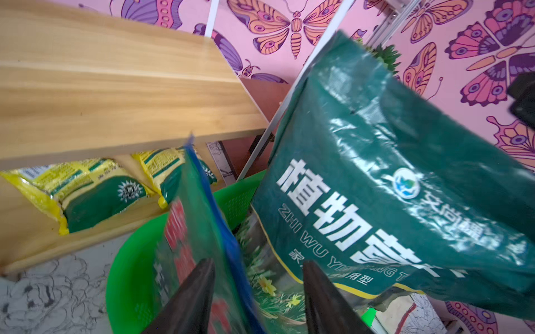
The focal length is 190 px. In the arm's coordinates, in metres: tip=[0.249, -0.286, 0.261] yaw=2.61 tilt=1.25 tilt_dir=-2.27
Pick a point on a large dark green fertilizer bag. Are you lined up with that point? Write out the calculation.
Large dark green fertilizer bag: at (387, 196)
Where the gripper would land if lowered straight down: (230, 288)
Gap right in the picture ≈ 0.071 m
Gap up in the picture ≈ 0.038 m
Picture right, in the arm's axes = (cos(yaw), sin(yaw)) = (cos(2.61), sin(2.61)) = (-0.862, 0.507)
Picture up, in the arm's axes = (-sin(yaw), cos(yaw)) = (-0.507, -0.862)
Move = gap right * picture right + gap up * picture up = 0.071 * (-0.862, 0.507) + 0.038 * (-0.507, -0.862) = (-0.080, 0.003) m
New position = tip + move = (0.249, -0.286) + (-0.080, 0.003) = (0.169, -0.283) m
Distance to move = sqrt((-0.080)^2 + 0.003^2) = 0.080 m
Lined up (within 0.02 m)? 0.080 >= 0.02, so no
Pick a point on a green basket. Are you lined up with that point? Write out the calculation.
Green basket: at (131, 288)
Where the gripper would land if lowered straight down: (230, 288)
Gap right in the picture ≈ -0.067 m
Gap up in the picture ≈ 0.017 m
Picture right, in the arm's axes = (cos(yaw), sin(yaw)) = (cos(2.61), sin(2.61)) = (-0.862, 0.507)
Picture up, in the arm's axes = (-sin(yaw), cos(yaw)) = (-0.507, -0.862)
Move = gap right * picture right + gap up * picture up = -0.067 * (-0.862, 0.507) + 0.017 * (-0.507, -0.862) = (0.049, -0.049) m
New position = tip + move = (0.249, -0.286) + (0.049, -0.049) = (0.298, -0.335) m
Distance to move = sqrt(0.049^2 + (-0.049)^2) = 0.069 m
Lined up (within 0.02 m)? 0.069 >= 0.02, so no
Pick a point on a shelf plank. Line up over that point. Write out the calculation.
Shelf plank: at (110, 86)
Where the gripper would land if lowered straight down: (230, 288)
Gap right in the picture ≈ -0.133 m
Gap up in the picture ≈ 0.141 m
Picture right, in the arm's axes = (cos(yaw), sin(yaw)) = (cos(2.61), sin(2.61)) = (-0.862, 0.507)
Picture up, in the arm's axes = (-sin(yaw), cos(yaw)) = (-0.507, -0.862)
Move = gap right * picture right + gap up * picture up = -0.133 * (-0.862, 0.507) + 0.141 * (-0.507, -0.862) = (0.043, -0.189) m
New position = tip + move = (0.249, -0.286) + (0.043, -0.189) = (0.292, -0.475) m
Distance to move = sqrt(0.043^2 + (-0.189)^2) = 0.194 m
Lined up before the move (within 0.02 m)? 0.194 >= 0.02, so no
